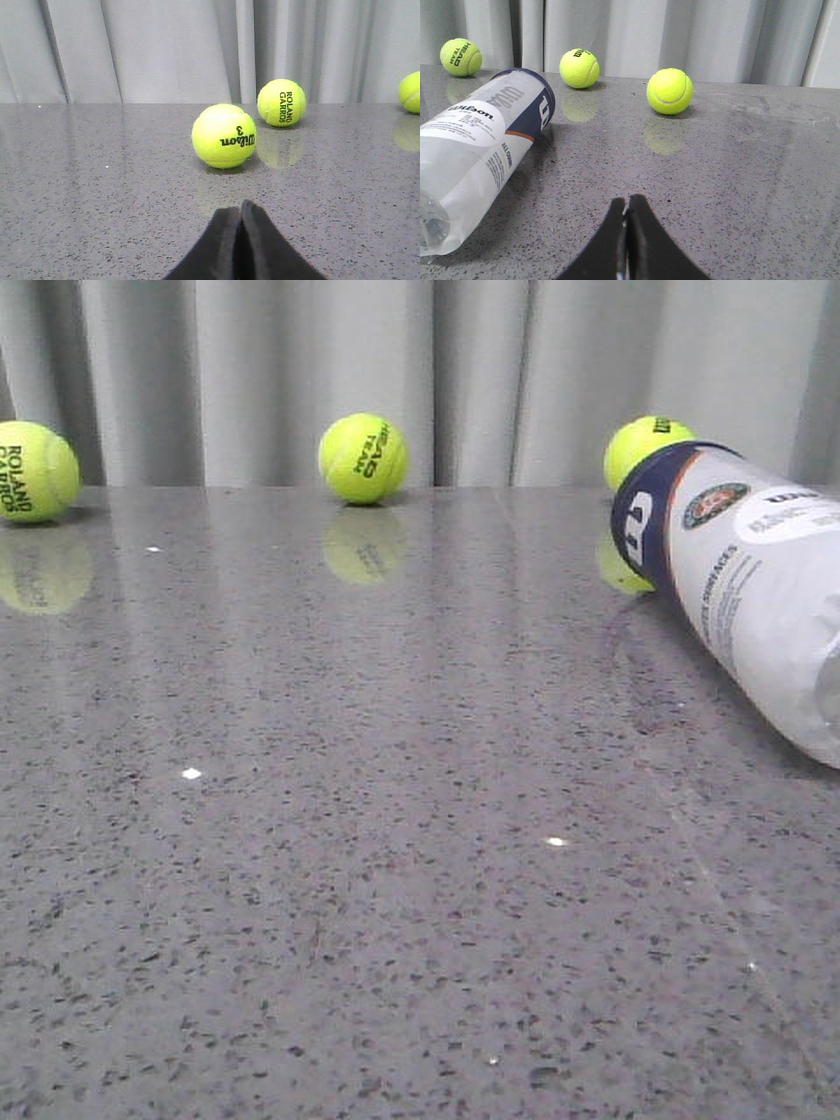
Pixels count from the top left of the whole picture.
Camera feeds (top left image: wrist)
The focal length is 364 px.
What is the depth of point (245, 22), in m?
0.597
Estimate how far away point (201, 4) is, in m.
0.591
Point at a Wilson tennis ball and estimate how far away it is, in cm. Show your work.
Pixel: (224, 135)
Endpoints: (192, 136), (257, 136)
Span in pixels = 257 - 192 = 65 px
Real span: about 6.7 cm
Distance from the camera = focal length * real span / span in pixels = 364 * 6.7 / 65 = 37.5 cm
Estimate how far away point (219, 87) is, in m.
0.647
